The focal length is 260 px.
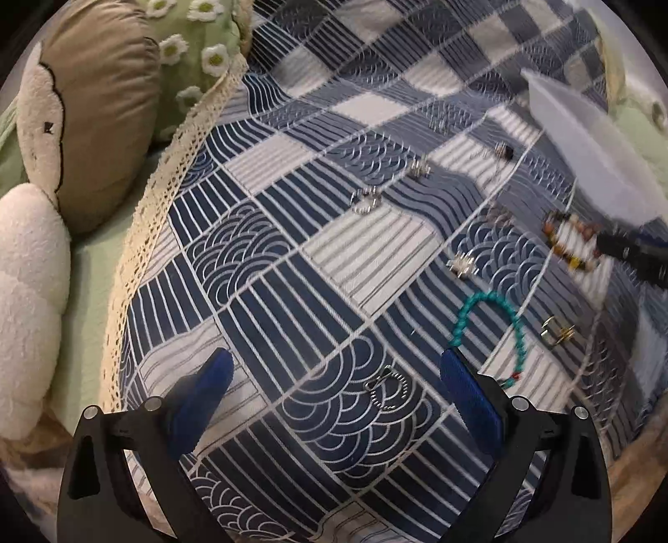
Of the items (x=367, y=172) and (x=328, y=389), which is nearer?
(x=328, y=389)

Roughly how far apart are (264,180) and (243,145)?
8.1 centimetres

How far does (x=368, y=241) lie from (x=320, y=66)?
318 millimetres

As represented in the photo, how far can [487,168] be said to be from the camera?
7.89 inches

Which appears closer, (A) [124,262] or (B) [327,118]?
(A) [124,262]

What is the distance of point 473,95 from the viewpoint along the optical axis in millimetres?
277

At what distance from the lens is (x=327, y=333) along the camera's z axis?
0.149 metres

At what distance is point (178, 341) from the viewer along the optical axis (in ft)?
0.500

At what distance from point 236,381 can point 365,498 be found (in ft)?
0.344

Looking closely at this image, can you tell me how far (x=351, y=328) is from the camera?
149mm

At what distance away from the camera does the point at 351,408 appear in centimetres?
13.0

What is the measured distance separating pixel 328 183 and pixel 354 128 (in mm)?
95

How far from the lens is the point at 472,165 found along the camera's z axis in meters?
0.204

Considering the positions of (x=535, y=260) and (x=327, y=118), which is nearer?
(x=535, y=260)

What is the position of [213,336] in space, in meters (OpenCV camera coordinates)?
(-0.078, 0.038, 0.154)

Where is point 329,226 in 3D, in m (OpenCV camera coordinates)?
(-0.002, -0.037, 0.184)

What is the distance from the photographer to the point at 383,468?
112 mm
